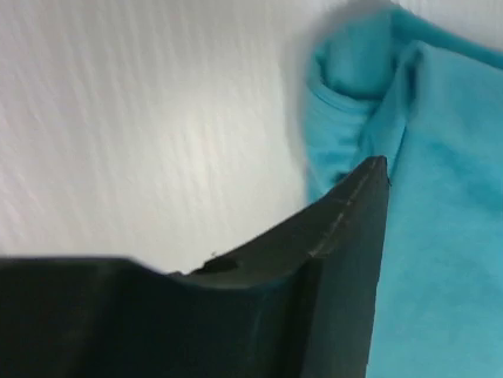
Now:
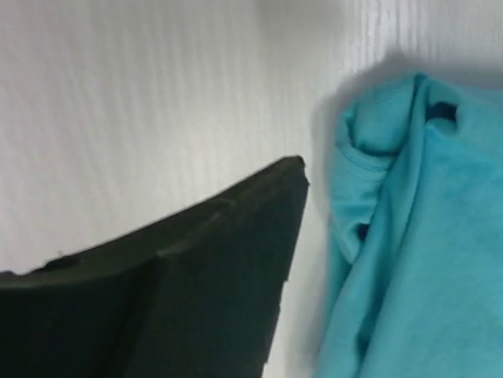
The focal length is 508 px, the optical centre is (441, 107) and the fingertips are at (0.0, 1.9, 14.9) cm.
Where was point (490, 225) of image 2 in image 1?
[479, 177]
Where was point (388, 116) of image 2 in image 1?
[365, 57]
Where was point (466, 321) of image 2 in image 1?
[456, 277]
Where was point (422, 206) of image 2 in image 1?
[407, 157]
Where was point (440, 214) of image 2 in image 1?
[426, 165]
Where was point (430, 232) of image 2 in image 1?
[416, 184]
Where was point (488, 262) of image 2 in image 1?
[480, 216]
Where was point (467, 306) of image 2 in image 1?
[456, 263]
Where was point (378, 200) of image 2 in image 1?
[358, 146]
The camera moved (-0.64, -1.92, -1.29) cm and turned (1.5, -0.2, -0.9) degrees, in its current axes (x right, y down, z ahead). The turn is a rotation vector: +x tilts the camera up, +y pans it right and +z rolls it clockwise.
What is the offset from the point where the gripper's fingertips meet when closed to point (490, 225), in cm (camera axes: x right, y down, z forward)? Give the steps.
Match in image 1: (479, 177)
Lens distortion: small
Corrected for the turn = (479, 177) rotated by (-1.5, 0.2, 0.9) degrees = (480, 191)
Parallax in y = 191 - 225 = -34 px
Pixels from centre = 191 - 107 = 84 px
Depth = (focal length × move down - pixels from centre × move ahead) / parallax = (508 × (-1.92) - 84 × (-1.29)) / (-34) = (-975.36 - (-108.36)) / (-34) = -867 / (-34) = 25.5 cm
Right of the camera = (x - centre x) × depth / focal length = (490 - 441) × 25.5 / 508 = 2.5 cm
Down from the camera = (y - centre y) × depth / focal length = (225 - 107) × 25.5 / 508 = 5.9 cm
From the fingertips = (right, down, depth) - fingertips = (2.5, 5.9, 25.5) - (0.0, 1.9, 14.9) = (2.5, 4.0, 10.6) cm
Would the fingertips close on that exact spot? no
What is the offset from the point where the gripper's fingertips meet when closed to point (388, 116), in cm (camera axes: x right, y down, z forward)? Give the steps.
Match in image 1: (365, 57)
Lens distortion: small
Corrected for the turn = (365, 57) rotated by (-1.5, 0.2, 0.9) degrees = (368, 69)
Parallax in y = 69 - 116 = -47 px
Pixels from centre = 69 - 107 = -38 px
Depth = (focal length × move down - pixels from centre × move ahead) / parallax = (508 × (-1.92) - (-38) × (-1.29)) / (-47) = (-975.36 - 49.02) / (-47) = -1024.38 / (-47) = 21.8 cm
Right of the camera = (x - centre x) × depth / focal length = (388 - 441) × 21.8 / 508 = -2.3 cm
Down from the camera = (y - centre y) × depth / focal length = (116 - 107) × 21.8 / 508 = 0.4 cm
From the fingertips = (right, down, depth) - fingertips = (-2.3, 0.4, 21.8) - (0.0, 1.9, 14.9) = (-2.3, -1.5, 6.9) cm
Would the fingertips close on that exact spot? no
